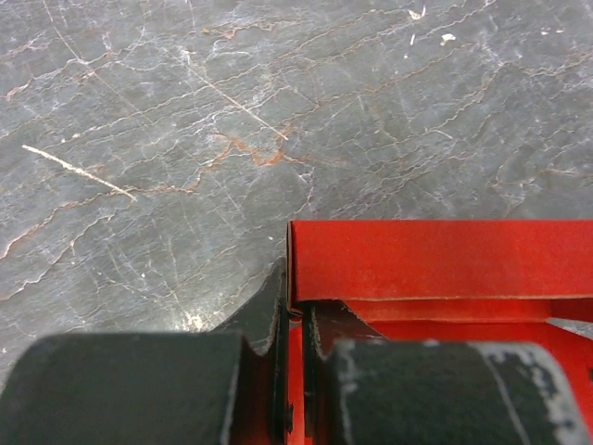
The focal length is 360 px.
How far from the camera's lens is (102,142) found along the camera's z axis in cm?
19.9

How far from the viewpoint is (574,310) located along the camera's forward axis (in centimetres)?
16.0

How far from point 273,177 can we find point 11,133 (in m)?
0.145

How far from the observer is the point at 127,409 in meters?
0.030

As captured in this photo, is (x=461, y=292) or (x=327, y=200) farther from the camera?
(x=327, y=200)

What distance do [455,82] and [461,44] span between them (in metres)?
0.027

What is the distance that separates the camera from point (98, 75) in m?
0.206

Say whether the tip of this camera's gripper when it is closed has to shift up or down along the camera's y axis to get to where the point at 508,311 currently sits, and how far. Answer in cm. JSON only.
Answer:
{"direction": "down", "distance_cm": 2.4}

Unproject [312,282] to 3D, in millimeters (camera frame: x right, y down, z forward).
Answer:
(3, 15, 95)

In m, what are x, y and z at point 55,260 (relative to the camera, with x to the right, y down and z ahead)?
(-0.128, 0.019, 0.186)

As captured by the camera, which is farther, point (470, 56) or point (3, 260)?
point (470, 56)

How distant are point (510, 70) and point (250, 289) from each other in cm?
20.6

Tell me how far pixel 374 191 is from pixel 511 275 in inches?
4.55

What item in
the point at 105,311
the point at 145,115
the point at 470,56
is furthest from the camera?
the point at 470,56

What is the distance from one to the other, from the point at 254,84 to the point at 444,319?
0.164 m

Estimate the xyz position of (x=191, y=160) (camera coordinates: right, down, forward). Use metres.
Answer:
(-0.061, -0.035, 0.201)

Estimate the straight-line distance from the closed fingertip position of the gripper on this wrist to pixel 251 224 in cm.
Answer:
5.6

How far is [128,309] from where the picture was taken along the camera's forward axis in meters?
0.184

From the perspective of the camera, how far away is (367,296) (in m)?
0.093

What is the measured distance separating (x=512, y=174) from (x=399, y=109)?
0.076 metres

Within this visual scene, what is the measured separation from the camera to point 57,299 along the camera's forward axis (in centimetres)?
18.3

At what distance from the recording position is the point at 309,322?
9.2cm

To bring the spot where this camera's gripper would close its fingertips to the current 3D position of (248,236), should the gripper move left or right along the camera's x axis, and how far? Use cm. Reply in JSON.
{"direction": "left", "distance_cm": 2.6}

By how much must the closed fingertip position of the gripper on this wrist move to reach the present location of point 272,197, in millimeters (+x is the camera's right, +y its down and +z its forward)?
(-14, -34, 51)

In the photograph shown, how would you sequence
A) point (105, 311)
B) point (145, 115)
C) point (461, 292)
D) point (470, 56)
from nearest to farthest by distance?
point (461, 292) → point (105, 311) → point (145, 115) → point (470, 56)

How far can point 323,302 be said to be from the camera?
100 mm

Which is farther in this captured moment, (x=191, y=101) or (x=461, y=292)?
(x=191, y=101)
